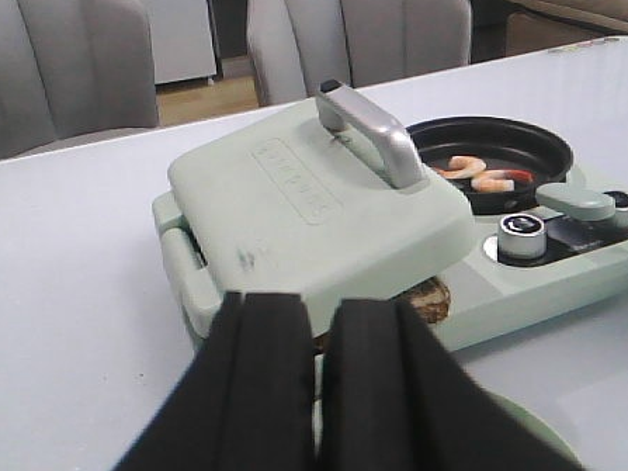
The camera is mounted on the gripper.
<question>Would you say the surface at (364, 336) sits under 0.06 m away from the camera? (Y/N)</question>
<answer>N</answer>
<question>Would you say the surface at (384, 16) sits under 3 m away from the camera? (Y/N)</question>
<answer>Y</answer>
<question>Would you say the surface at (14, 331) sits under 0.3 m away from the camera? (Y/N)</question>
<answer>N</answer>
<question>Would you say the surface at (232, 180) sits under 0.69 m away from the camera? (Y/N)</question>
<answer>Y</answer>
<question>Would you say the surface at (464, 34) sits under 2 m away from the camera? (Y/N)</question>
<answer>Y</answer>
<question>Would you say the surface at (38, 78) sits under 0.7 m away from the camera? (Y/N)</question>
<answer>N</answer>
